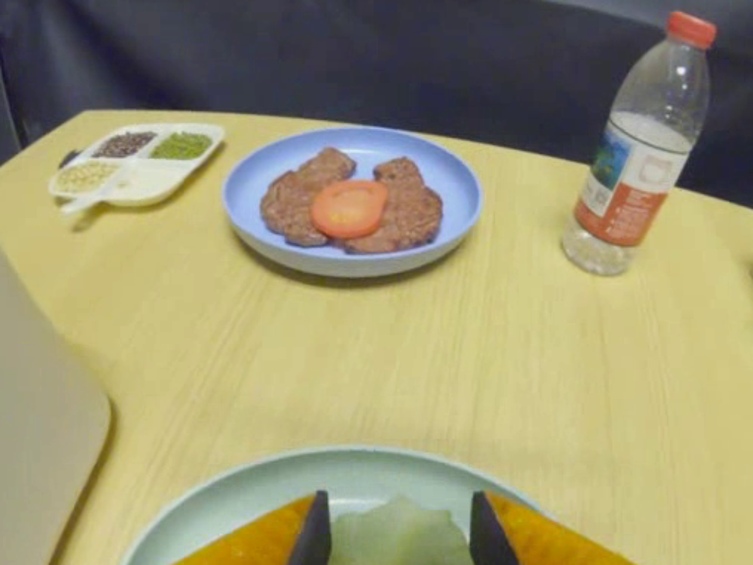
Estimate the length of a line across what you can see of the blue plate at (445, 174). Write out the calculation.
Actual span ≈ 20.9 cm
Edge pixels: (223, 202), (482, 202)
Span in pixels = 482 − 223 = 259 px
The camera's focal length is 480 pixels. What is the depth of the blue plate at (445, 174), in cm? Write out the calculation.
Distance from the camera = focal length × actual span ÷ span in pixels = 480 × 20.9 ÷ 259 = 38.7 cm
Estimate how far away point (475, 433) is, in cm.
24.2
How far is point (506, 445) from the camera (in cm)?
23.8
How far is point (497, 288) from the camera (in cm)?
33.9
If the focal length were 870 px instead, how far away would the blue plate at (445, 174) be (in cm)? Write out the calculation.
Distance from the camera = focal length × actual span ÷ span in pixels = 870 × 20.9 ÷ 259 = 70.2 cm
